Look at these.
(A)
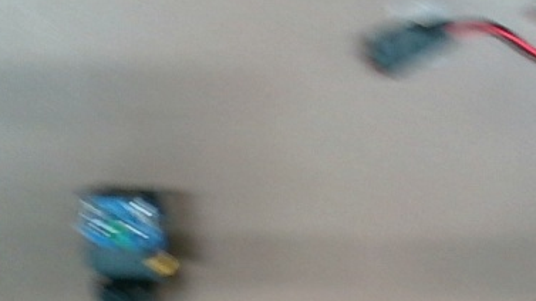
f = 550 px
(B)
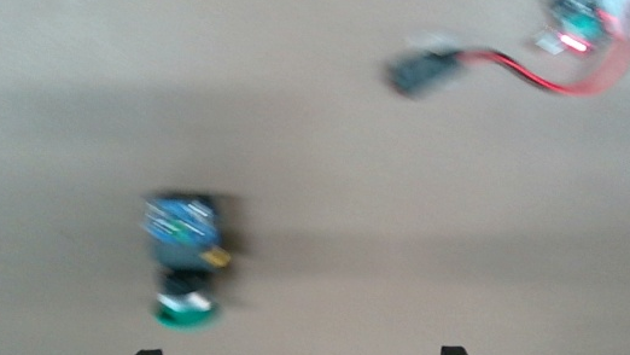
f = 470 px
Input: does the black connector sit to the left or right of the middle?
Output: right
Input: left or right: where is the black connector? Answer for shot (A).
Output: right
